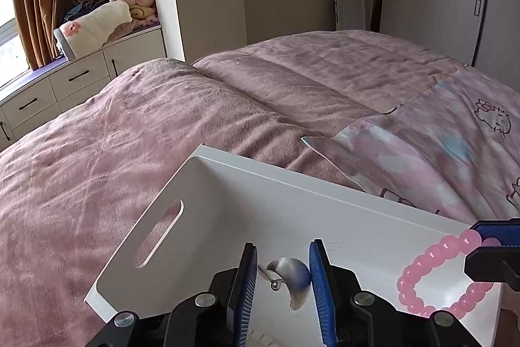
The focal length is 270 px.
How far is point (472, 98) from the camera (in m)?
0.61
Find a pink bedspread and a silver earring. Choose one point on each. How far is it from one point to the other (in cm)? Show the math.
Pink bedspread: pixel (58, 161), depth: about 40.8 cm
Silver earring: pixel (291, 274), depth: about 11.6 cm
Gap across the image: about 46.5 cm
Depth gap = 40.8 - 11.6 = 29.2 cm
Distance = sqrt(gap across the image^2 + depth gap^2) = sqrt(46.5^2 + 29.2^2) = 54.9 cm
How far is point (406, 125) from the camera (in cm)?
47.0
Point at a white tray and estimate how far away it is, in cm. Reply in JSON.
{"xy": [172, 200], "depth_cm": 23.9}
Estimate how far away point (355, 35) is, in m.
1.00
